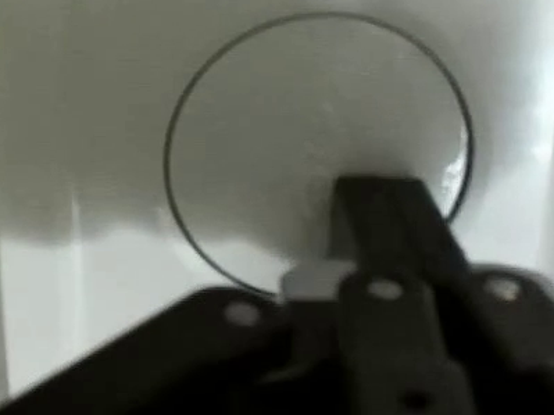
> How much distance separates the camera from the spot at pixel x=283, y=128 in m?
about 0.177 meters
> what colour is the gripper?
the gripper is black.
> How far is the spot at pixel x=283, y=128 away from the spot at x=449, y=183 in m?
about 0.031 meters
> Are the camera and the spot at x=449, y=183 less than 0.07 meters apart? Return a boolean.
false
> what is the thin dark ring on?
the ring is on a pale, whitish surface.
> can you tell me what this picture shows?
it's a blurry close-up of a dark robot gripper reaching over a pale surface with a thin dark circle on it, partly in shadow.
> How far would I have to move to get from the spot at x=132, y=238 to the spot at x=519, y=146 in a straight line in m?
about 0.070 meters
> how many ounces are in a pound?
16 ounces
